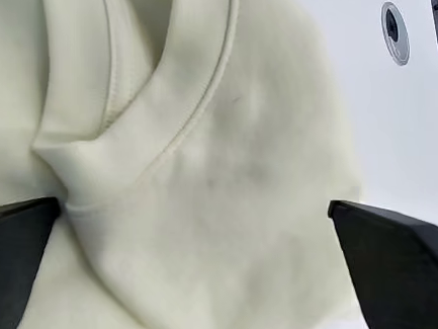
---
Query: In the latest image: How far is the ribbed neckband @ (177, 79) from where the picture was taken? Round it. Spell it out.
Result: Ten centimetres
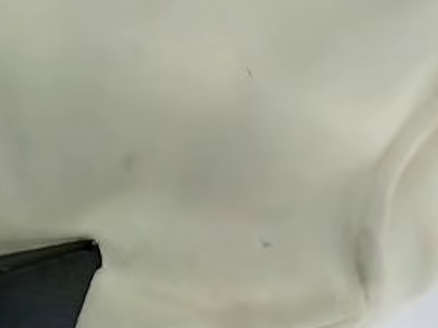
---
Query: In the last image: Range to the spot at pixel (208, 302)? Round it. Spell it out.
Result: Eleven centimetres
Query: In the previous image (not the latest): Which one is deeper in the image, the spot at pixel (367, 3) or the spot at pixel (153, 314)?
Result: The spot at pixel (367, 3)
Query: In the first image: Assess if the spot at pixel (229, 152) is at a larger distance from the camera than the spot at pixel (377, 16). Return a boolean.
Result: False
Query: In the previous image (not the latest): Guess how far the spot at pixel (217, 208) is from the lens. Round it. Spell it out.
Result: Twelve centimetres
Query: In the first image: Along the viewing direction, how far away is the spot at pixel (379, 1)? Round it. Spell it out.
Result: Thirty centimetres
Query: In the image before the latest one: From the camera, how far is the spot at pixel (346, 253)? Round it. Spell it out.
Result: Nine centimetres
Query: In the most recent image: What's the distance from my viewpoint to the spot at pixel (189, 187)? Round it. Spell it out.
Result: Eleven centimetres
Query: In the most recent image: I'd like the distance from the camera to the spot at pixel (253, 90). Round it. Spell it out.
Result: Twelve centimetres
